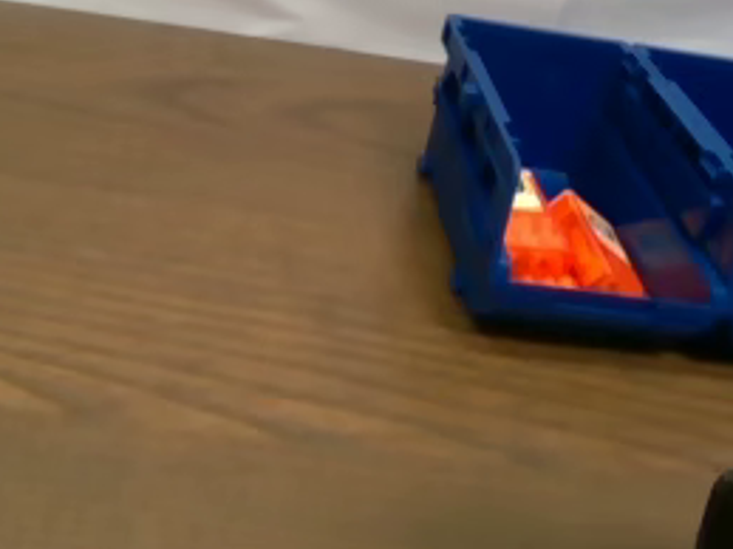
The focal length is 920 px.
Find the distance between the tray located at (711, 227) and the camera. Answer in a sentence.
The depth of the tray located at (711, 227) is 39.2 centimetres.
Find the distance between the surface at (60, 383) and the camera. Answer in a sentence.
The depth of the surface at (60, 383) is 32.2 centimetres.
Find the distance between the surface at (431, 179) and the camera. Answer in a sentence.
The depth of the surface at (431, 179) is 48.0 centimetres.
